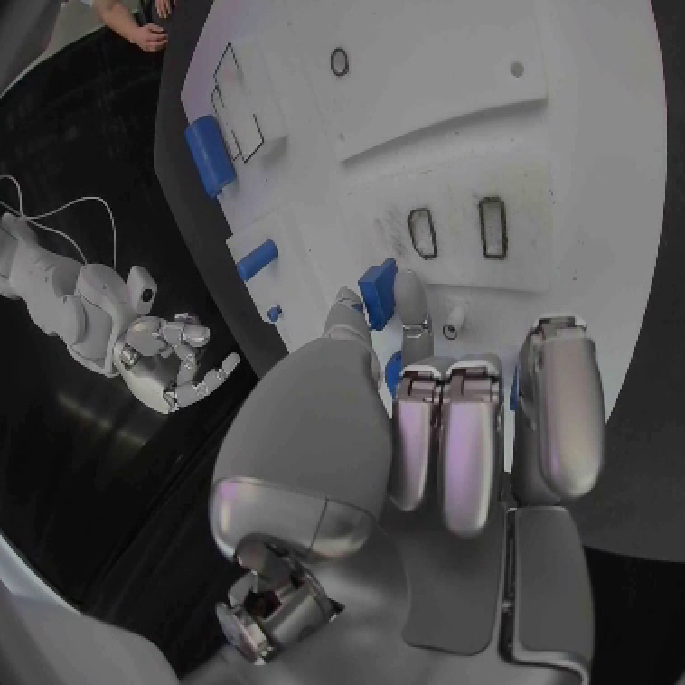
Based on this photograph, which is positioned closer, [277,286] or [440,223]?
[440,223]

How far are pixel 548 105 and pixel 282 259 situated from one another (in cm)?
21.0

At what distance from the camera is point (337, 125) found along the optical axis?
0.377 feet

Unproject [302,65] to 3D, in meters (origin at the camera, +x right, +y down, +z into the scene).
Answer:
(-0.029, -0.131, 0.111)

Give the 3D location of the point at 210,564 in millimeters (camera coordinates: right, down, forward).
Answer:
(-599, 768, 841)

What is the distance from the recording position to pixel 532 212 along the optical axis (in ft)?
0.245

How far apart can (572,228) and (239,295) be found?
444mm

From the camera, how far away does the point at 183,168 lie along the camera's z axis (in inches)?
12.97

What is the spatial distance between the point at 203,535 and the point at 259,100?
1276 mm

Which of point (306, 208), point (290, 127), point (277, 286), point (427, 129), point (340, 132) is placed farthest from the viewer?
point (277, 286)

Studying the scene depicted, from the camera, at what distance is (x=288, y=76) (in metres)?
0.122

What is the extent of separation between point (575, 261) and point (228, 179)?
27.7 centimetres

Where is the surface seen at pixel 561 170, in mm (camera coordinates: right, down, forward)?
(85, -55, 63)

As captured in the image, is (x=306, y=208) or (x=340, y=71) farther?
(x=306, y=208)

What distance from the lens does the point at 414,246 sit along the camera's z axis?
12.7cm

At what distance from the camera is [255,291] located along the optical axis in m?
0.295

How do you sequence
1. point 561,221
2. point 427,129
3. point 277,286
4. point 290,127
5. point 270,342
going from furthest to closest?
point 270,342
point 277,286
point 290,127
point 427,129
point 561,221

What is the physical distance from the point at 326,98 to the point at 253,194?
0.132 meters

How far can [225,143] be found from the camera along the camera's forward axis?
0.198 meters

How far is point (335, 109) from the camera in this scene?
0.110 m

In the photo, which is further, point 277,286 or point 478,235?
point 277,286

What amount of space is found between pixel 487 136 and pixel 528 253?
4.5cm

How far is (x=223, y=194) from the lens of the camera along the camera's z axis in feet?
0.845
